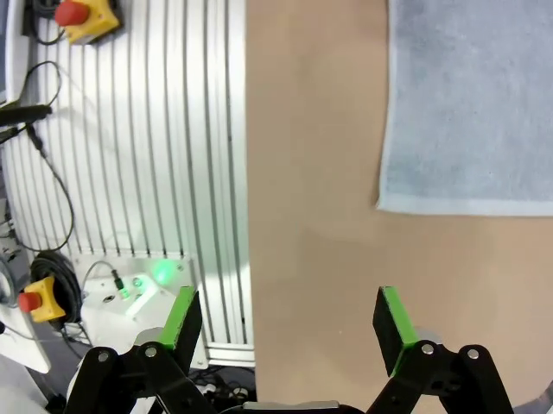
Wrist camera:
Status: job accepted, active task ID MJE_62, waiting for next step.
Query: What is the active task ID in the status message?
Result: The active task ID is MJE_62.
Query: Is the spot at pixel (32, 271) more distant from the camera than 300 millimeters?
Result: Yes
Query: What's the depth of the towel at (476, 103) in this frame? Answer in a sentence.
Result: That's 253 millimeters.
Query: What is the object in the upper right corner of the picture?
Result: A grey-blue towel
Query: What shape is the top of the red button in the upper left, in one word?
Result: Round
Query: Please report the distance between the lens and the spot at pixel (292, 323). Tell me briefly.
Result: Roughly 344 millimeters from the viewpoint.
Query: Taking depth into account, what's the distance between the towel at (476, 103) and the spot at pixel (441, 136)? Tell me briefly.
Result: Close to 54 millimeters.
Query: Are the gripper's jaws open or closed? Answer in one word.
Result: Open
